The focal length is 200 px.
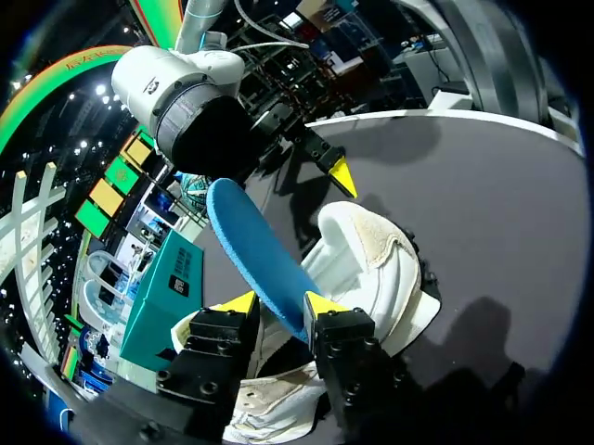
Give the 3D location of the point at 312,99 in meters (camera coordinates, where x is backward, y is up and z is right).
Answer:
(-2.441, 1.760, 0.327)

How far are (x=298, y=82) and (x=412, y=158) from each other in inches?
96.34

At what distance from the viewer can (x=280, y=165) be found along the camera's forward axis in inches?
24.31

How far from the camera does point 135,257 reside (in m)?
4.453

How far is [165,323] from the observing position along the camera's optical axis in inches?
12.14

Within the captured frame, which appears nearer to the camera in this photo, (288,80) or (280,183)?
(280,183)

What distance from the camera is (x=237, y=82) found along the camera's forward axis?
0.833 ft

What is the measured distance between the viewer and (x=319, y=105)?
8.527 ft

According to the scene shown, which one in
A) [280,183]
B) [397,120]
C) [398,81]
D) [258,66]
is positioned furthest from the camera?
[258,66]

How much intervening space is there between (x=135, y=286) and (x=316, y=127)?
5.869m

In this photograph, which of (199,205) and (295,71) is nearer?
(199,205)

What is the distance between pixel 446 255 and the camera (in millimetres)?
138

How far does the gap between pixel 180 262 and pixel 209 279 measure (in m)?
0.101

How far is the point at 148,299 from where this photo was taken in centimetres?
28.8

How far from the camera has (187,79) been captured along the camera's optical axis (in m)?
0.140

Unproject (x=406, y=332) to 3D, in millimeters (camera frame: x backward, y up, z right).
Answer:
(-120, -91, 96)

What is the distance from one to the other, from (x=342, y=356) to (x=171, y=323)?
0.405 m

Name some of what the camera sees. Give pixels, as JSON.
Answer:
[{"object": "insole", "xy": [246, 236]}]
